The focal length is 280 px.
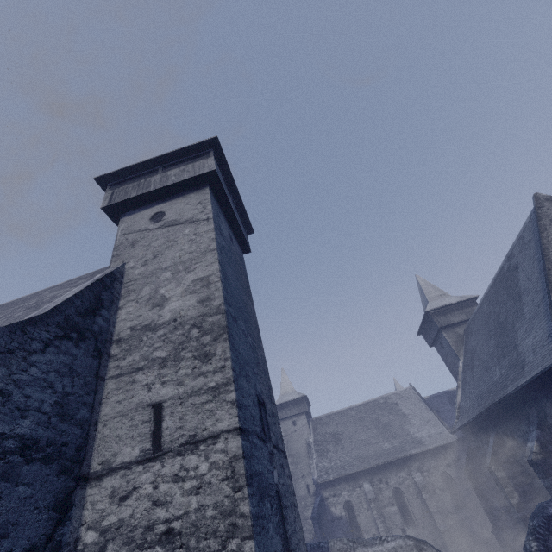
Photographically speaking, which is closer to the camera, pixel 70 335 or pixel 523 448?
pixel 70 335

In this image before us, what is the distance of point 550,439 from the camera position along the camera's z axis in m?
10.7

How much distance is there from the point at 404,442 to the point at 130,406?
95.0ft

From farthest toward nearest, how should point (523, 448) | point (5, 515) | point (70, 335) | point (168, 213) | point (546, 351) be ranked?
point (523, 448), point (546, 351), point (168, 213), point (70, 335), point (5, 515)

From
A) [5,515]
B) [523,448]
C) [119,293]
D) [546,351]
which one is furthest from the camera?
[523,448]

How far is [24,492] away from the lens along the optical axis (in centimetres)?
346

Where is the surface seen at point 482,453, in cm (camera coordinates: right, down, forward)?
(1254, 1076, 1675)

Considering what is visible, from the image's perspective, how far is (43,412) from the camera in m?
4.01

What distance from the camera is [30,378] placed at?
157 inches

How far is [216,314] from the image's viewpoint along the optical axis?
5.64m

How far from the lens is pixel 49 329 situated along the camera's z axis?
14.9 ft

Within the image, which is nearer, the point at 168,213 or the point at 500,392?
the point at 168,213

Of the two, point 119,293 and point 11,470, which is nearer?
point 11,470

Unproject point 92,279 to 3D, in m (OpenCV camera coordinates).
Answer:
(-4.20, 0.09, 6.33)

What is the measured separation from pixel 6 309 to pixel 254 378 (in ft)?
25.7

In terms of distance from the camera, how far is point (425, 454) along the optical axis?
972 inches

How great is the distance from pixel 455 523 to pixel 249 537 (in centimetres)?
2836

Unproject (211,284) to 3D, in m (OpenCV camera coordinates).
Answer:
(-1.44, 0.18, 6.17)

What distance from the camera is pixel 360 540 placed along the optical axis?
970 cm

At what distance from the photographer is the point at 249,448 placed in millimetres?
4391

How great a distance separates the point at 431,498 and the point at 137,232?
2889 centimetres

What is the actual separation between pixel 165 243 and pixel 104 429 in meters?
4.47

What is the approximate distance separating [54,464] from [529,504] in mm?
18880
